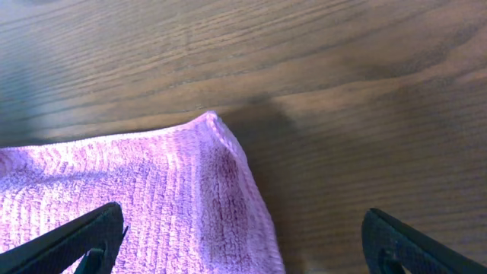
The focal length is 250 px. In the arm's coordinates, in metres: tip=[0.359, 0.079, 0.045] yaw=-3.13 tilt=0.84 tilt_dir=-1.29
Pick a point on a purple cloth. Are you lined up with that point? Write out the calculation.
Purple cloth: pixel (171, 171)
Going straight down, the gripper lands at: (266, 228)
Gap right in the picture ≈ -0.065 m
Gap up in the picture ≈ 0.037 m
Picture right, in the arm's axes = (cos(yaw), sin(yaw)) = (cos(-3.13), sin(-3.13)) = (-1.000, -0.012)
Picture up, in the arm's axes = (-sin(yaw), cos(yaw)) = (0.012, -1.000)
Move = gap right × picture right + gap up × picture up = -0.065 × (-1.000, -0.012) + 0.037 × (0.012, -1.000) = (0.065, -0.036) m
Goal = tip + move = (0.359, 0.079) + (0.065, -0.036) = (0.424, 0.043) m
Distance to move = √(0.065² + (-0.036)²) = 0.074 m
Lined up (within 0.02 m)? 0.074 ≥ 0.02, so no
